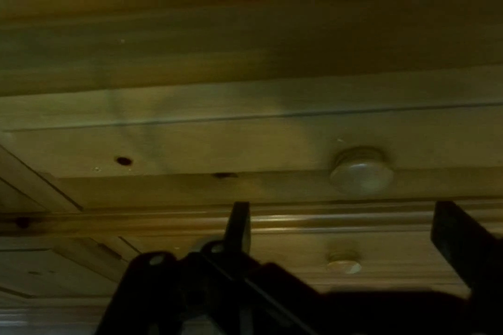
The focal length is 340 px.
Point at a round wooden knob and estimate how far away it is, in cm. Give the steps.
Pixel: (361, 176)
Endpoints: (331, 171), (392, 171)
Size in the image = 392 - 331 = 61 px
Physical size ≈ 4.1 cm
Depth = focal length × physical size / size in the image = 340 × 4.1 / 61 = 22.9 cm
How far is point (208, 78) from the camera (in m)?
0.19
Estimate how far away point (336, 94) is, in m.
0.19
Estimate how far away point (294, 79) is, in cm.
18.4
